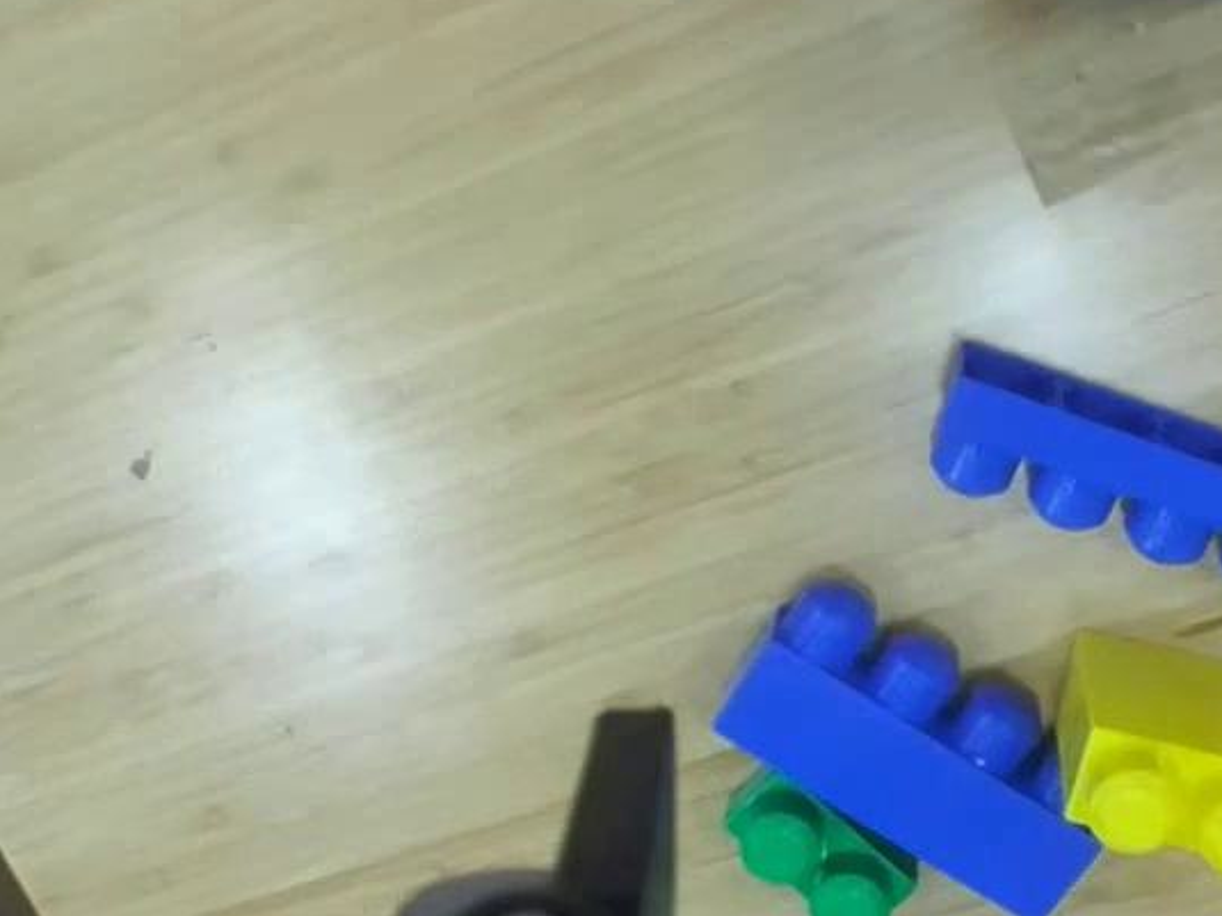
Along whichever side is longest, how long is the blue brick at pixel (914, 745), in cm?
12.9
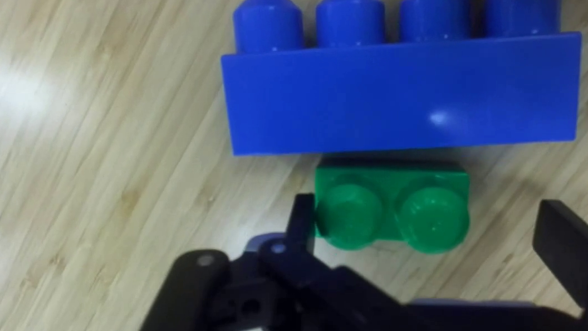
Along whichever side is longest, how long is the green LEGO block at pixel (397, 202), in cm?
5.5
